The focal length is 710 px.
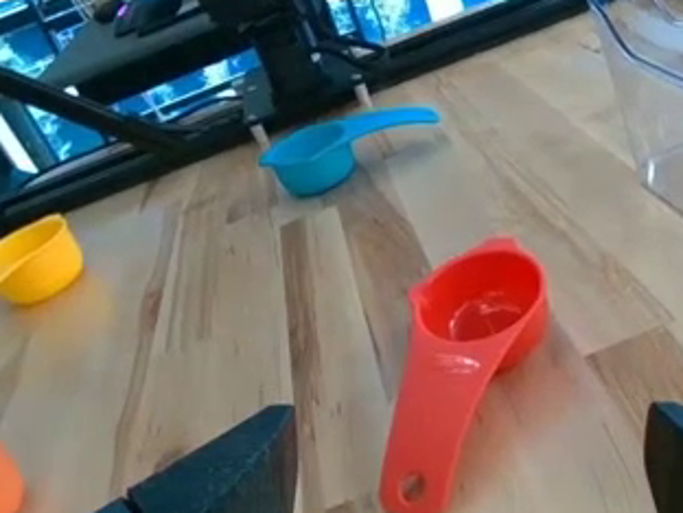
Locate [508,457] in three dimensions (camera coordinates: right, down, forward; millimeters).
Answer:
(65, 78, 266)

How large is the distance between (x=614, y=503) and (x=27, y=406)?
350 mm

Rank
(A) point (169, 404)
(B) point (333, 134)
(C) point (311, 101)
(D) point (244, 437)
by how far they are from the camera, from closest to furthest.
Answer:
(D) point (244, 437) → (A) point (169, 404) → (B) point (333, 134) → (C) point (311, 101)

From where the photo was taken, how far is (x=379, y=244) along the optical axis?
0.450 m

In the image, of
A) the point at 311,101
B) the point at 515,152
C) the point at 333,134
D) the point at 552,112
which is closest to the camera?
the point at 515,152

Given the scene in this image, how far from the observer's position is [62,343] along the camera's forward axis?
49.5cm

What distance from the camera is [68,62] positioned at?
116.8 centimetres

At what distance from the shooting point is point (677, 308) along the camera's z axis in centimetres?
30.0

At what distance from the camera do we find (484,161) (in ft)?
1.632

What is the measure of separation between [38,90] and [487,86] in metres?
0.408

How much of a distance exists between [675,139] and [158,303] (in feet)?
1.134

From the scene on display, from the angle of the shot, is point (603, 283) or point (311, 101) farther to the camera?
point (311, 101)

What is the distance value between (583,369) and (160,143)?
0.539 m

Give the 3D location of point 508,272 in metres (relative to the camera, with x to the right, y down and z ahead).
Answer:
(0.078, 0.008, 0.322)

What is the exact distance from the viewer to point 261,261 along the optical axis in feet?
1.605

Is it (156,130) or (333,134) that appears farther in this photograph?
(156,130)

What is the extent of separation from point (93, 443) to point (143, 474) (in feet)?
0.170

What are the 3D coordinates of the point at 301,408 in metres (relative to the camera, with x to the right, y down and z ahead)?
(-0.019, 0.073, 0.339)

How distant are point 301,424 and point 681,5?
52.4cm

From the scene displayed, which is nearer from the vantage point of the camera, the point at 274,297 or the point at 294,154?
the point at 274,297

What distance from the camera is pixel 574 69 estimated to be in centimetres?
58.0

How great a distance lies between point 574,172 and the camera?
438 millimetres

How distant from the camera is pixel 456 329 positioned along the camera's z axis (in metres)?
0.327
